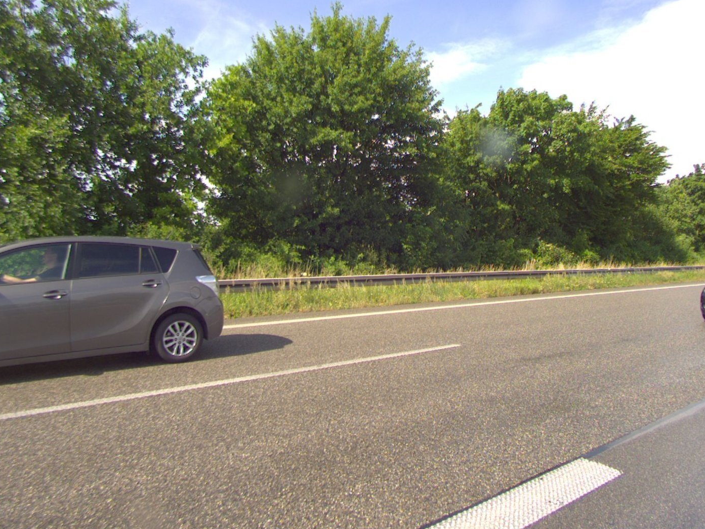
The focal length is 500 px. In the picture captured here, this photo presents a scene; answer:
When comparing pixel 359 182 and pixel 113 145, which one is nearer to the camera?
pixel 113 145

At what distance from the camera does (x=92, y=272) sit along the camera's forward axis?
19.9 ft

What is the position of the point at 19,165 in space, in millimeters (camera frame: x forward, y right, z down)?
(12664, -8526, -2447)

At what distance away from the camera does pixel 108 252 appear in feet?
20.0

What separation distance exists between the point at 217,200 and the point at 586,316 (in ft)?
39.6

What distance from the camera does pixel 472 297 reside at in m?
15.9

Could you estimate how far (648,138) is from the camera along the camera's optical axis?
30102 mm

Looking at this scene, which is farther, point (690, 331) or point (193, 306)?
point (690, 331)

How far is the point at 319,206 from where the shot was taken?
17.9 metres

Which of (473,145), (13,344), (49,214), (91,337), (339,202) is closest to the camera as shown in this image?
(13,344)

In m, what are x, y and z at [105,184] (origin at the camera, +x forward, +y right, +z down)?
(13.55, -6.76, -2.10)

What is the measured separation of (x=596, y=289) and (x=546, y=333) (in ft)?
39.1

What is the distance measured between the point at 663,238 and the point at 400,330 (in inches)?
1235

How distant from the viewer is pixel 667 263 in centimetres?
3003

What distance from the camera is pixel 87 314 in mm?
5852

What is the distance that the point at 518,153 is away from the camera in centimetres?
2367

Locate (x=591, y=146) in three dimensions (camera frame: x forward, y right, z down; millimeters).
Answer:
(23670, 11233, -5356)

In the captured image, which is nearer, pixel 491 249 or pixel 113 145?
pixel 113 145

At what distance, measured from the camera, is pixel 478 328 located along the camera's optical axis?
9.49 m

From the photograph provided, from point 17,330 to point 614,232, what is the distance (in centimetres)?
3171

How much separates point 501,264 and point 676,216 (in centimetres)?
2645

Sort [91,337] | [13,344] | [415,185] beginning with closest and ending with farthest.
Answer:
[13,344], [91,337], [415,185]

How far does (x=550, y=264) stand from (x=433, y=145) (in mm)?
9788
